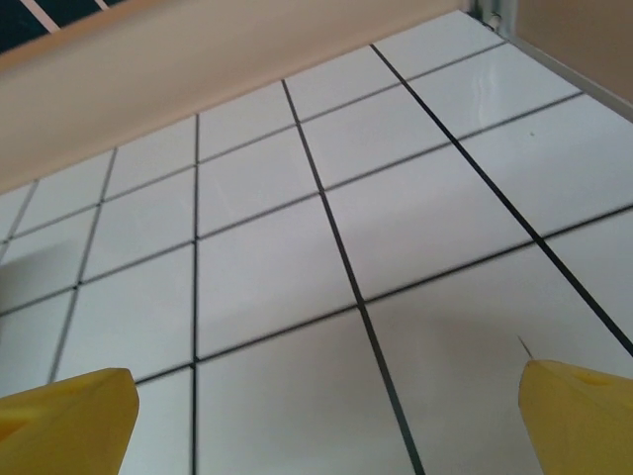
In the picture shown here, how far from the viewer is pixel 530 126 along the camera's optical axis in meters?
0.262

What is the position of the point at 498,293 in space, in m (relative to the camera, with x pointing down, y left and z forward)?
(0.026, -0.091, 0.194)

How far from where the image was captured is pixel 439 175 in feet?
0.846

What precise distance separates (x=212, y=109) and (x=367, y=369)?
0.342m

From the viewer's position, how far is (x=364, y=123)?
0.321 meters

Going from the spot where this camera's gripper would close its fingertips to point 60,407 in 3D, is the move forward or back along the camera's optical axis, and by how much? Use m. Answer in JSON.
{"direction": "back", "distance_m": 0.021}

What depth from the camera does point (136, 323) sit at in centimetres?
25.4

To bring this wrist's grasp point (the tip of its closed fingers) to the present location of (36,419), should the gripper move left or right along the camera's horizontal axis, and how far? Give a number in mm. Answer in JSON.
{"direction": "left", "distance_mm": 52}

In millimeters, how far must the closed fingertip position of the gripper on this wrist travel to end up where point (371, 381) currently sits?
100

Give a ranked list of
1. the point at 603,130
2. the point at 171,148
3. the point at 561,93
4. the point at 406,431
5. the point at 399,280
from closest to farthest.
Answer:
the point at 406,431 < the point at 399,280 < the point at 603,130 < the point at 561,93 < the point at 171,148

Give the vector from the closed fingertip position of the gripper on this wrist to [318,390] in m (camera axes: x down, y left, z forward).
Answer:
(0.038, 0.001, 0.097)

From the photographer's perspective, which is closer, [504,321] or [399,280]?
[504,321]

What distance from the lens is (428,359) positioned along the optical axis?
0.184 meters

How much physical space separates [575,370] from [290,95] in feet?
1.191

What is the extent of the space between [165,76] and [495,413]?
0.436 metres

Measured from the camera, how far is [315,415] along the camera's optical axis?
18.3 cm

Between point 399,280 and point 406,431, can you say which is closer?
point 406,431

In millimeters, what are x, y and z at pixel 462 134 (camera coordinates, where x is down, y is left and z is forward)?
(-77, -104, 278)

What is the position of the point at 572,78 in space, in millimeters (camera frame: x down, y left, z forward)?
(-134, -211, 319)

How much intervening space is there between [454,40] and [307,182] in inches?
8.32

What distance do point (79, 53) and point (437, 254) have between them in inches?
16.13

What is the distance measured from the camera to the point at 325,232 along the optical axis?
25.6cm

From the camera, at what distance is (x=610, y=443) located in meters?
0.065

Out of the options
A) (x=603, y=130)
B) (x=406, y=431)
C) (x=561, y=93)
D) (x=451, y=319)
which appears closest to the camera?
(x=406, y=431)

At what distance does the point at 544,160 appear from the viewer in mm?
240

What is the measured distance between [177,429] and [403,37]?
0.400 m
